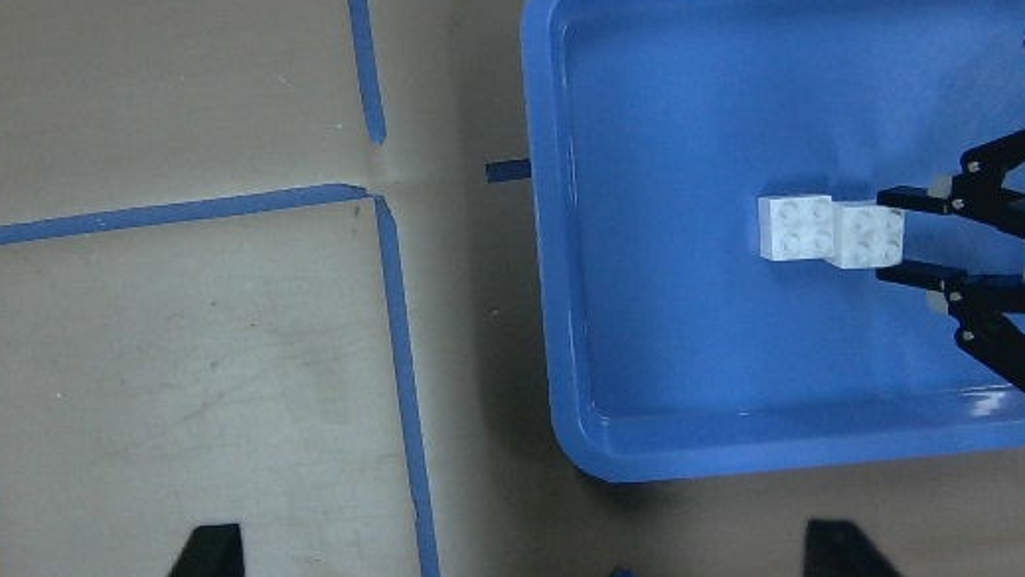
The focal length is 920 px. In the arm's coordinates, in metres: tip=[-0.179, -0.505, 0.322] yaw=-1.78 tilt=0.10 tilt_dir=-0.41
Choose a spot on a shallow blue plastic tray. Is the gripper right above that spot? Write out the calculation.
Shallow blue plastic tray: at (713, 76)
Going straight down, the gripper lands at: (474, 301)
Error right in the picture ≈ 0.128 m
Error up in the picture ≈ 0.118 m
Picture right, in the arm's axes = (cos(yaw), sin(yaw)) = (cos(-1.78), sin(-1.78)) = (-0.208, -0.978)
Picture up, in the arm's axes = (-sin(yaw), cos(yaw)) = (0.978, -0.208)
Move = error right × picture right + error up × picture up = 0.128 × (-0.208, -0.978) + 0.118 × (0.978, -0.208) = (0.089, -0.150) m
Goal = tip + move = (-0.179, -0.505) + (0.089, -0.150) = (-0.090, -0.655) m
Length of the move = √(0.089² + (-0.150)²) = 0.174 m
Lined up (within 0.02 m)? 0.174 ≥ 0.02, so no
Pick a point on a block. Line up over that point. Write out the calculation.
Block: at (796, 224)
Going straight down, the gripper lands at: (474, 301)
Error right in the picture ≈ 0.164 m
Error up in the picture ≈ 0.039 m
Picture right, in the arm's axes = (cos(yaw), sin(yaw)) = (cos(-1.78), sin(-1.78)) = (-0.208, -0.978)
Picture up, in the arm's axes = (-sin(yaw), cos(yaw)) = (0.978, -0.208)
Move = error right × picture right + error up × picture up = 0.164 × (-0.208, -0.978) + 0.039 × (0.978, -0.208) = (0.004, -0.169) m
Goal = tip + move = (-0.179, -0.505) + (0.004, -0.169) = (-0.175, -0.674) m
Length of the move = √(0.004² + (-0.169)²) = 0.169 m
Already lined up (within 0.02 m)? 0.169 ≥ 0.02, so no
